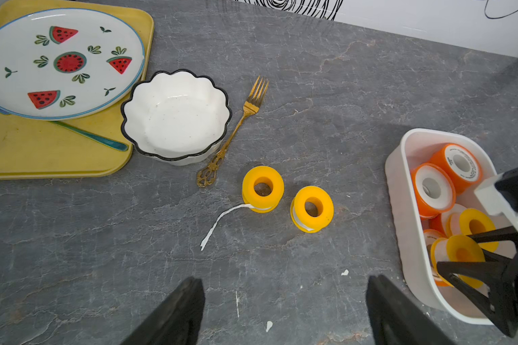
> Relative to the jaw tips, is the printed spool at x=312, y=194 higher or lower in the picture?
Higher
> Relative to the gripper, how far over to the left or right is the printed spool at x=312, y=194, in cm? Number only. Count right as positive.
4
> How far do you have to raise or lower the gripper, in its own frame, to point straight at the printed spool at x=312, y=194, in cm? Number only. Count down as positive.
10
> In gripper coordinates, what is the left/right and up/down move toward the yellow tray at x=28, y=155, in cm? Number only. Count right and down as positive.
[-33, 4]
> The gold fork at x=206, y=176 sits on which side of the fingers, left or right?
left
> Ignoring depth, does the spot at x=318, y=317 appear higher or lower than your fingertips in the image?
Lower
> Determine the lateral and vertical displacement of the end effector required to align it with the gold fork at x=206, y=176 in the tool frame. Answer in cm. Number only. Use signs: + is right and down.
[-11, 8]
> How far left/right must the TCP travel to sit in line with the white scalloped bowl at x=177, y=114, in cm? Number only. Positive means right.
-17
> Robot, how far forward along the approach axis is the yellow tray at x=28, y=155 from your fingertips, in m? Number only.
0.20
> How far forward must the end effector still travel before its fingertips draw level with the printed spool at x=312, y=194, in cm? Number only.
20
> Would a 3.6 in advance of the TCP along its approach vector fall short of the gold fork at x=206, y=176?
Yes
